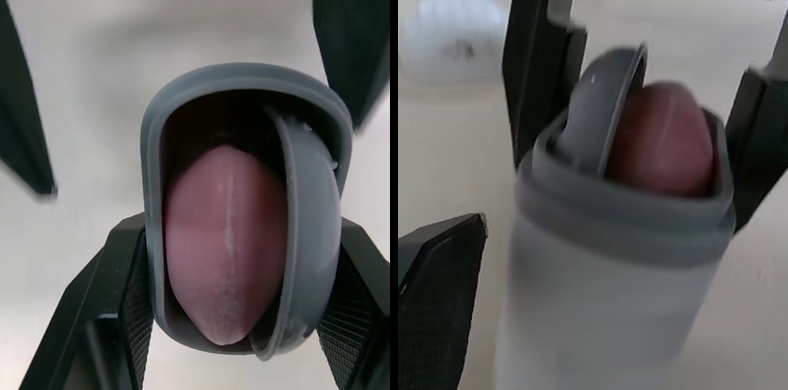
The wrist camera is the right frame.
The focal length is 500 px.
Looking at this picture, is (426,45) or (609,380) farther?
(426,45)

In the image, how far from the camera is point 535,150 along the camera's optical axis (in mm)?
98

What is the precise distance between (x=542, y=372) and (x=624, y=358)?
0.02 meters

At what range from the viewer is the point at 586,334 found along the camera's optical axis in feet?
0.32

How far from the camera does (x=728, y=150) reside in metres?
0.12

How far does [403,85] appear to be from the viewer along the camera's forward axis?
0.794 feet

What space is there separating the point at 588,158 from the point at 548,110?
3.2cm

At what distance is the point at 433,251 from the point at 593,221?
0.03m

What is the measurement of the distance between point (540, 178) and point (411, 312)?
35 mm

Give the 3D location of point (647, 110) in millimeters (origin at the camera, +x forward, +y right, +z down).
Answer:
(98, 11, -17)

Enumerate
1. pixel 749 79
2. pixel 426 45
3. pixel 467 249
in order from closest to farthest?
pixel 467 249
pixel 749 79
pixel 426 45

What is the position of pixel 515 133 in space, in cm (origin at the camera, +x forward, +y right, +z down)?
(12.5, -1.9, -1.6)

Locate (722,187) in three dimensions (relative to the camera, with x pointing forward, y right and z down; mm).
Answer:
(97, 26, -2)

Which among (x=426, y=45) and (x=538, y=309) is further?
(x=426, y=45)

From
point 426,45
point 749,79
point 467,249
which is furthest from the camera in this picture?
point 426,45

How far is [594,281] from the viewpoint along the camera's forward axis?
9.1cm

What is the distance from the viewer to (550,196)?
91 mm

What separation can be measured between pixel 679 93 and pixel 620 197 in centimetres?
2.9

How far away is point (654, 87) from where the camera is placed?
0.10 metres

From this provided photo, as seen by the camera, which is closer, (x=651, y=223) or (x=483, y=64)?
(x=651, y=223)

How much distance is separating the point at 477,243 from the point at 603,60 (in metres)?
0.04

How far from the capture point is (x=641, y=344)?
0.10 metres

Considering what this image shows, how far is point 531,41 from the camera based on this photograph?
119 millimetres
